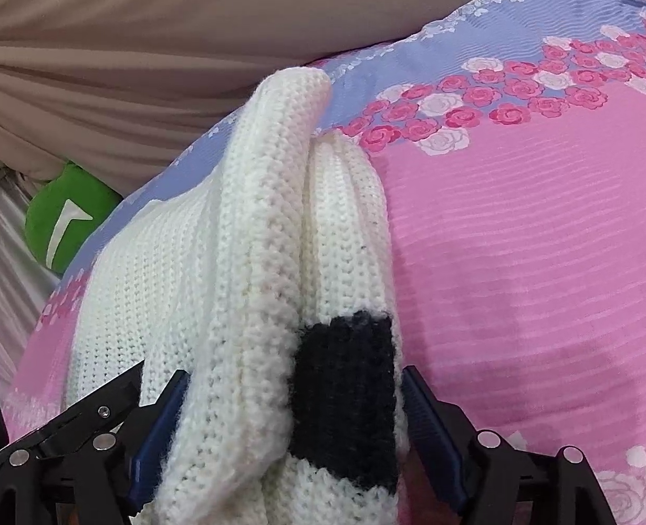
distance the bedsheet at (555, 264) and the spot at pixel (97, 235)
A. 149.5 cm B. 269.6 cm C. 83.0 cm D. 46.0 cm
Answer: C. 83.0 cm
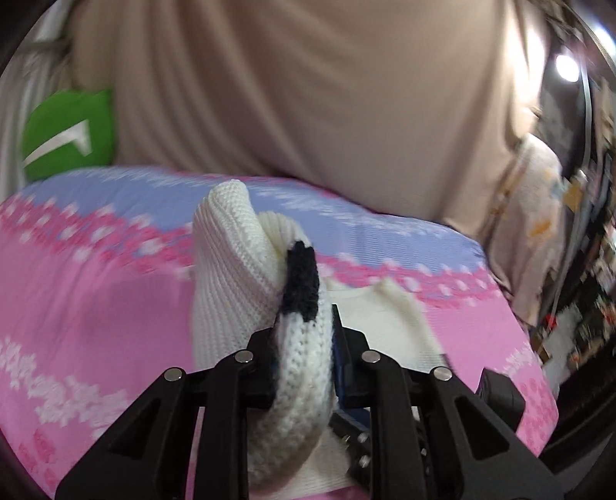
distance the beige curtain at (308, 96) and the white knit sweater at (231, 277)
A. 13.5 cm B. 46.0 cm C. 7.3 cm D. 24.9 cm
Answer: B. 46.0 cm
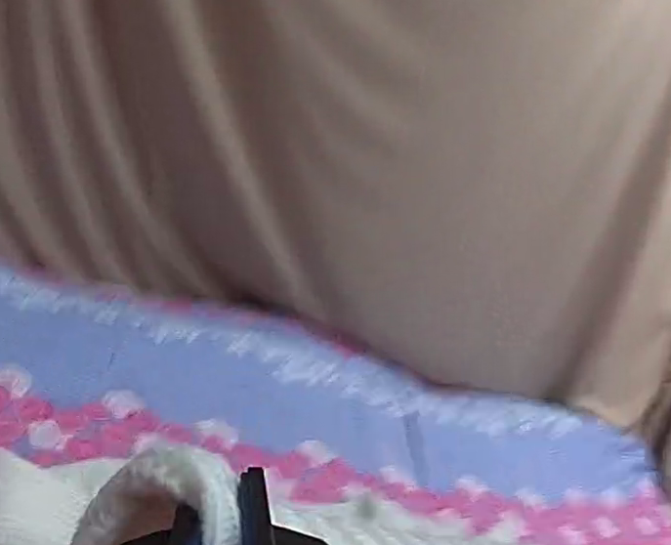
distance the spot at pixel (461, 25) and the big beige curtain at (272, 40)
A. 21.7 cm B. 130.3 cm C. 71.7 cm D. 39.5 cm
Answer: A. 21.7 cm
